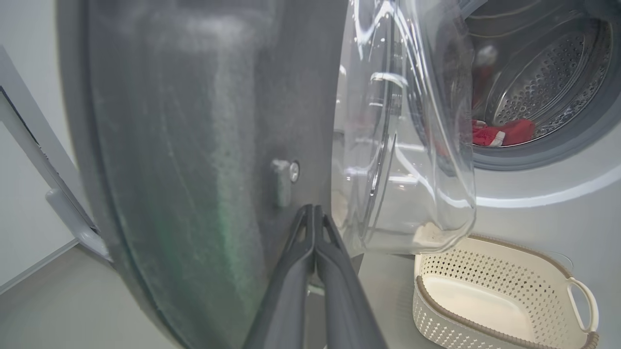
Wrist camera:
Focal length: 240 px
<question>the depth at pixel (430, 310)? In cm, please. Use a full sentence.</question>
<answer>From where the picture was taken, pixel (430, 310) is about 37.0 centimetres away.</answer>
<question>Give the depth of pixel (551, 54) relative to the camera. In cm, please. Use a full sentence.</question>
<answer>Along the camera's viewing axis, pixel (551, 54) is 50.8 centimetres out.</answer>
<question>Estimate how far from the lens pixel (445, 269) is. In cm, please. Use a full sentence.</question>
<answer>The distance from the camera to pixel (445, 269) is 53.8 centimetres.</answer>
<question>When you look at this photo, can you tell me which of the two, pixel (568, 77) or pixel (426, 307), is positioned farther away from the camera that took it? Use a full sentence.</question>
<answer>Measured from the camera, the farther of pixel (568, 77) and pixel (426, 307) is pixel (568, 77).</answer>
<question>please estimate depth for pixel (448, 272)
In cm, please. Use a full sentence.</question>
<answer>Pixel (448, 272) sits 53.7 centimetres from the camera.</answer>
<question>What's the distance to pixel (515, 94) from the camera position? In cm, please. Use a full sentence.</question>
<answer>In this image, the depth of pixel (515, 94) is roughly 59.2 centimetres.</answer>
